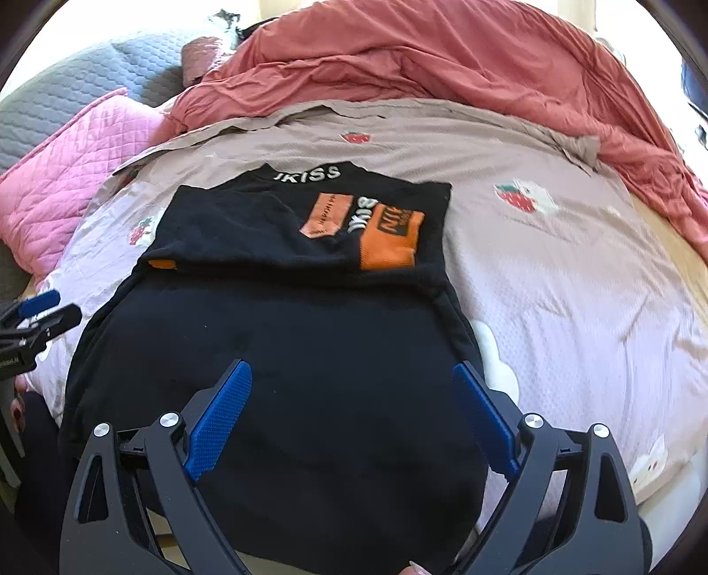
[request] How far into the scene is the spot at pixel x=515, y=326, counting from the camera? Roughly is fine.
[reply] 20 cm
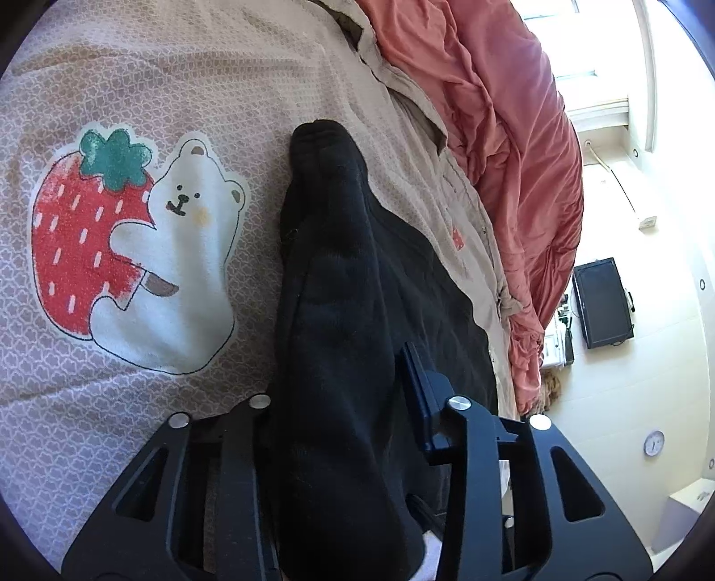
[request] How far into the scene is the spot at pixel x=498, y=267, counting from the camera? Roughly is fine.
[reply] 64 cm
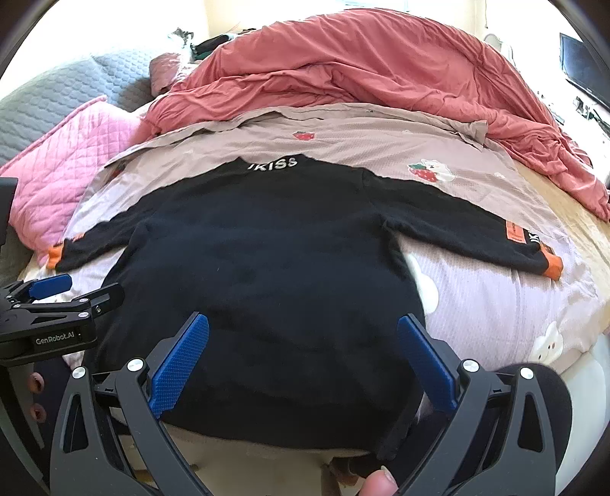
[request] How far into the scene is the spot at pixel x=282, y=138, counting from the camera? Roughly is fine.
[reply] 51 cm
